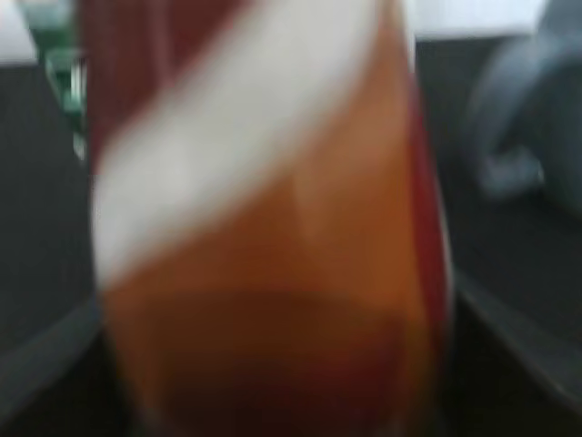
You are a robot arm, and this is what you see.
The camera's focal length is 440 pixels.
From where this photo was taken, how far away is pixel (1, 252)?
A) 6.5 cm
B) 28.5 cm
C) 13.6 cm
D) 3.1 cm
C
